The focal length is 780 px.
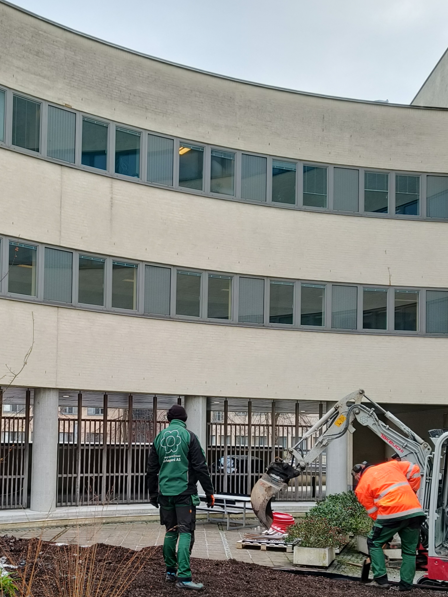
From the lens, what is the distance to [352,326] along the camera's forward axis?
20.8m

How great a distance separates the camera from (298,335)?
794 inches

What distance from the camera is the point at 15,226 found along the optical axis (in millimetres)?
16097

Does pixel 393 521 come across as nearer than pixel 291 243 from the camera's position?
Yes

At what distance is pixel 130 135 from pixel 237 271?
4.16 meters

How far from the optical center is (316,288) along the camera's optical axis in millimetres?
20566

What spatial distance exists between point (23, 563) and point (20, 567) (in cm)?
12

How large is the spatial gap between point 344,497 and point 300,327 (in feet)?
24.9

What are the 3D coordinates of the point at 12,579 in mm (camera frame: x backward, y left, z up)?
(-7017, 1987, -2658)

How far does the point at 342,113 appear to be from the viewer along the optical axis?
21651 millimetres

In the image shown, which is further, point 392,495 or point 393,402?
point 393,402

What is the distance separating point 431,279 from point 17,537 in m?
13.4

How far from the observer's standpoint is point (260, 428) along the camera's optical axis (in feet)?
65.6

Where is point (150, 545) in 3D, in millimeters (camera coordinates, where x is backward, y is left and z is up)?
(-12966, 1236, -4222)

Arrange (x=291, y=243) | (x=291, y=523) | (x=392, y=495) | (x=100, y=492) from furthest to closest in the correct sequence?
(x=291, y=243)
(x=100, y=492)
(x=291, y=523)
(x=392, y=495)

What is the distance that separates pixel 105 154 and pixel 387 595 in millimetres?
11958

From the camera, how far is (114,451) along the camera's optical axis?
58.3ft

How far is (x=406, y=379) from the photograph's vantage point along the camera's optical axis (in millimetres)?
20913

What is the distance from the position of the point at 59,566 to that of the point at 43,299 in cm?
905

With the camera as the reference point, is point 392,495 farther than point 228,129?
No

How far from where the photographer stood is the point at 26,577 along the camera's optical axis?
713 centimetres

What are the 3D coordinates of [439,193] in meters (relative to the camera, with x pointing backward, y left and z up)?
(-21.96, -5.67, 2.71)

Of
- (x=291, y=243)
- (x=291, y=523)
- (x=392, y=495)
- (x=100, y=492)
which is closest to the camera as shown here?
(x=392, y=495)
